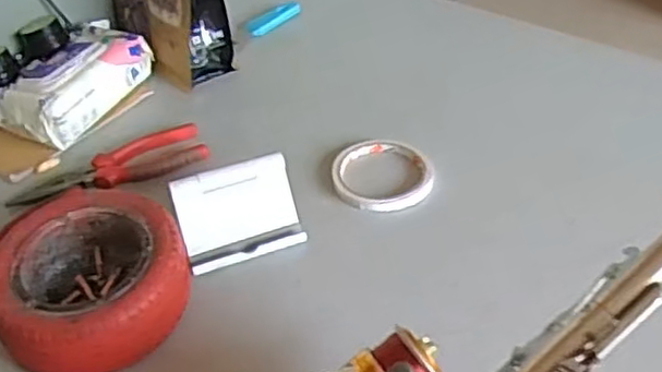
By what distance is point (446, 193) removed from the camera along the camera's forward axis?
2.155ft

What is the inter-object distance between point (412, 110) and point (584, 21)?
1087 mm

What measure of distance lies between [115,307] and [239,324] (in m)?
0.107

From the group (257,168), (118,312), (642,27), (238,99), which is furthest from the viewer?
(642,27)

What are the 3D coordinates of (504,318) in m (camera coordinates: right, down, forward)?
(0.132, 0.100, 0.572)

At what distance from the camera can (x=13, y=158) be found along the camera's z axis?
2.244 ft

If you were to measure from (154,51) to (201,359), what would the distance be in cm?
36.9

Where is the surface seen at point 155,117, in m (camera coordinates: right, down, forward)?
(-0.182, -0.071, 0.738)

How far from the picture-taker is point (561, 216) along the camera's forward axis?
24.82 inches

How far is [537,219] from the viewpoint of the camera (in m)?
0.634

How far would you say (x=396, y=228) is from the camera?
0.631 meters

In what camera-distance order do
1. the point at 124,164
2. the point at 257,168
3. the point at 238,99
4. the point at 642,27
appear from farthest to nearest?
the point at 642,27 > the point at 238,99 > the point at 124,164 > the point at 257,168

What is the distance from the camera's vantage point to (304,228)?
618mm

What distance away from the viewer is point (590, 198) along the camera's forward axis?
0.635m

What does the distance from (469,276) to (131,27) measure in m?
0.464

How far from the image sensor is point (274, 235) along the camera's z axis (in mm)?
612

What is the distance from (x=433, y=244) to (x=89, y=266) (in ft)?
0.933

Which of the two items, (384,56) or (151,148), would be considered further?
(384,56)

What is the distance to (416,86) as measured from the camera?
785 mm

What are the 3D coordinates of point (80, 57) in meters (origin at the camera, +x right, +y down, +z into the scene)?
(-0.252, -0.129, 0.706)

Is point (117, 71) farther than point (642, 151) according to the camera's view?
Yes

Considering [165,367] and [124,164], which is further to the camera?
[124,164]

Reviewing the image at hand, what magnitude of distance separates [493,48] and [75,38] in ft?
1.495
